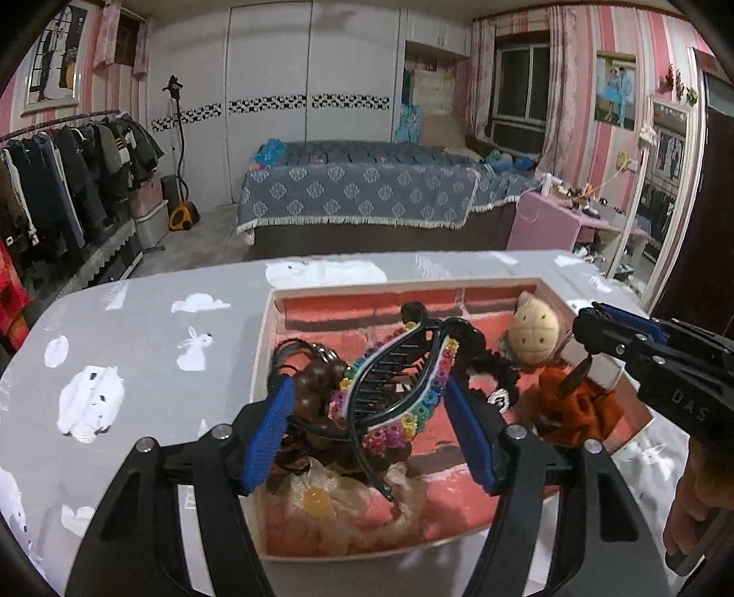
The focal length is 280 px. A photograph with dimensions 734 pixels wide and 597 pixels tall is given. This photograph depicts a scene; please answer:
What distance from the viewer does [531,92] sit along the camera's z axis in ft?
6.44

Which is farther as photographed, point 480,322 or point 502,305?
point 502,305

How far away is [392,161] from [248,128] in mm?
1706

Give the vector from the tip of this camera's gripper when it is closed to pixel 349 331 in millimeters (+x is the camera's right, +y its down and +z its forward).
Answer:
(-18, -5, 146)

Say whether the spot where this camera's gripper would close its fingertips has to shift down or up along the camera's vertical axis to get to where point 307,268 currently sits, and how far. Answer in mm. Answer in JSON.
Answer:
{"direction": "up", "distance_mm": 79}

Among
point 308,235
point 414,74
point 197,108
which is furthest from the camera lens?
point 414,74

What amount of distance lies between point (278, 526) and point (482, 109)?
3.59 m

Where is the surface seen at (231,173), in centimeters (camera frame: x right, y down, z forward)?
(-155.9, -146.4, 274.3)

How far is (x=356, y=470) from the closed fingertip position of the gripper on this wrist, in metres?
0.07

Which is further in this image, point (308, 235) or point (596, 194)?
point (596, 194)

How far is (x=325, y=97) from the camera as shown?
2526 millimetres

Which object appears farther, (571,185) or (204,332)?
(571,185)

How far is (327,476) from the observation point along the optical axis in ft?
0.45

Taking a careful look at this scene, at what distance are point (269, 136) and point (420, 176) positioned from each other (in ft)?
7.29

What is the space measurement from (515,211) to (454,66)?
2.69 metres

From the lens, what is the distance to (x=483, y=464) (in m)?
0.06

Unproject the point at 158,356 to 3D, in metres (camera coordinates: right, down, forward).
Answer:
(-0.213, 0.056, 0.227)

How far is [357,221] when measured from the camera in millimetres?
1405

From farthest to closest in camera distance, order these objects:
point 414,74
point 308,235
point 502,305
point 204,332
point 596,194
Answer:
point 414,74, point 596,194, point 308,235, point 502,305, point 204,332

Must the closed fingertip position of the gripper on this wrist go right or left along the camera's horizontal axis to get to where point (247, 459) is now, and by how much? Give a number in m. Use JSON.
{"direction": "left", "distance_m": 0.032}

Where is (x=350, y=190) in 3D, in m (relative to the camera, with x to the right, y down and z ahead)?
(-0.085, -0.542, 1.313)

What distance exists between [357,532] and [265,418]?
0.10m

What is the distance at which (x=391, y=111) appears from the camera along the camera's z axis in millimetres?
2787

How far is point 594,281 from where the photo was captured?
37.9cm

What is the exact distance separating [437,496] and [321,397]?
10.2 centimetres

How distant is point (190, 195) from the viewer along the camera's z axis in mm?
2686

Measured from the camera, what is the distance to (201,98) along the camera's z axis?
2094 millimetres
